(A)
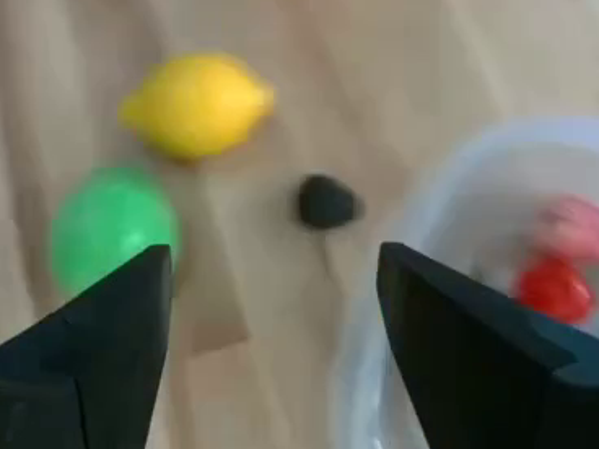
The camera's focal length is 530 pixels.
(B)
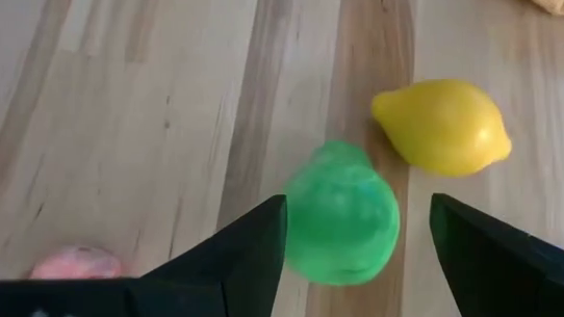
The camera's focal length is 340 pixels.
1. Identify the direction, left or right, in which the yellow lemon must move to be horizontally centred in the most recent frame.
left
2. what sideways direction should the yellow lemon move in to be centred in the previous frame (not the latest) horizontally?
right
